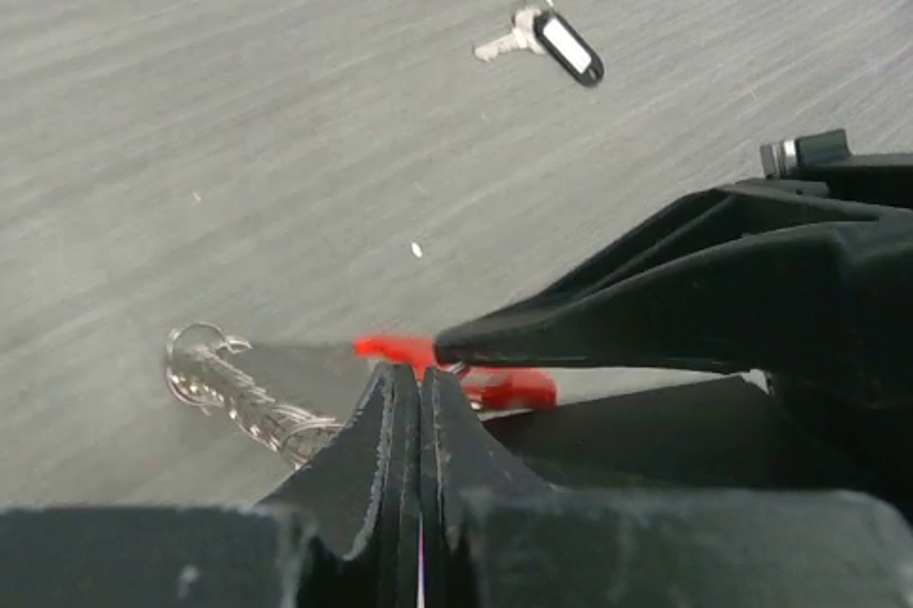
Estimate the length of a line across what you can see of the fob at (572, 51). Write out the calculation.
True span ≈ 4.9 cm
Endpoints: (537, 16), (601, 80)
Span in pixels = √((601 − 537)² + (80 − 16)²) = 91 px
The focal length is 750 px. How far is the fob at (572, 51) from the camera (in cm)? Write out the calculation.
Distance from the camera = focal length × true span ÷ span in pixels = 750 × 4.9 ÷ 91 = 40.4 cm
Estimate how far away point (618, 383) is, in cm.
35.4
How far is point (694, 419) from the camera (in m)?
0.164
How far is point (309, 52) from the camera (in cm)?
33.5
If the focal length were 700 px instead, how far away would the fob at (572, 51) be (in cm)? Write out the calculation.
Distance from the camera = focal length × true span ÷ span in pixels = 700 × 4.9 ÷ 91 = 37.7 cm
